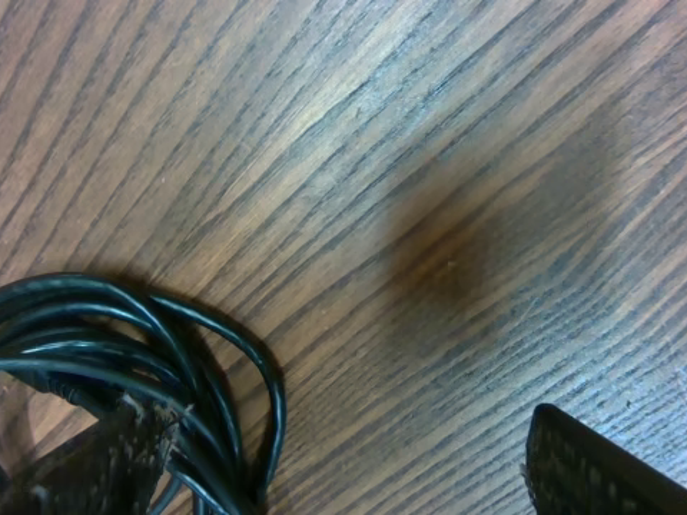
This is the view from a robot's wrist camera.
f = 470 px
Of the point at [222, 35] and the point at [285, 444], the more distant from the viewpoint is the point at [285, 444].
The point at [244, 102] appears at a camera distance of 12.2 cm.
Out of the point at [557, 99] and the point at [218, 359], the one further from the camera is the point at [218, 359].
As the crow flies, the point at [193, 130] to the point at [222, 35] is 2.6 cm.
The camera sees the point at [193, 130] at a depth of 12.6 cm.
